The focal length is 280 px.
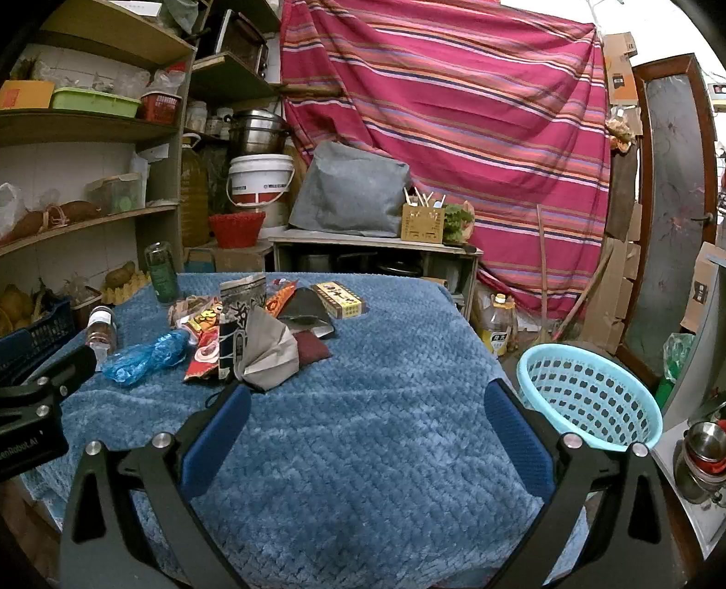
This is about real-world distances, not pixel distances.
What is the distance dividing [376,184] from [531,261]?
0.951 metres

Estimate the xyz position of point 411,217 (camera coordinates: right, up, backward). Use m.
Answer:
(0.170, 0.275, -0.970)

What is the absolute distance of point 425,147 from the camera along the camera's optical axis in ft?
3.827

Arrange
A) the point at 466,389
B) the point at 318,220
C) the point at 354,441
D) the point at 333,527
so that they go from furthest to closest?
the point at 318,220 > the point at 466,389 > the point at 354,441 > the point at 333,527

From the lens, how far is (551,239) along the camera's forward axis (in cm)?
128.2

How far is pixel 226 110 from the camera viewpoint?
1107 millimetres

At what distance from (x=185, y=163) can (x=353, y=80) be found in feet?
2.793

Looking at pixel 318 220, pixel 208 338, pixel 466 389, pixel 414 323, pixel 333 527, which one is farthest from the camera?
pixel 318 220

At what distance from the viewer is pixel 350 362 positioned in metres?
0.349

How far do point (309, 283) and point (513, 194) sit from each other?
3.887 ft

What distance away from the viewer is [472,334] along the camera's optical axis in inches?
16.60

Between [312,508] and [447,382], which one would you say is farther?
[447,382]

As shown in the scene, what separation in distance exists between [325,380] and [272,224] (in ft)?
3.289

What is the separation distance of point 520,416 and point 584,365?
16.92 inches

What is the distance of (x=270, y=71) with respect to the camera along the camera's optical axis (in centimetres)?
107.3

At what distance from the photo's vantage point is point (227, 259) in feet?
2.932

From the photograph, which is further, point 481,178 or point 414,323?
point 481,178

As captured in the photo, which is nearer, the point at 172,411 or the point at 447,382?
the point at 172,411

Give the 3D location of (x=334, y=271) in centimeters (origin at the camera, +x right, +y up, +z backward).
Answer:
(-11.5, 9.3, -113.2)

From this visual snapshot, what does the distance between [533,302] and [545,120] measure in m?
1.009

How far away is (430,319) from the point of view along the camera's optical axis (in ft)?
1.528

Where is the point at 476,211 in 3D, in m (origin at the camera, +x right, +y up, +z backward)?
(0.560, 0.413, -1.279)

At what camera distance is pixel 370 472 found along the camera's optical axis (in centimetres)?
19.0
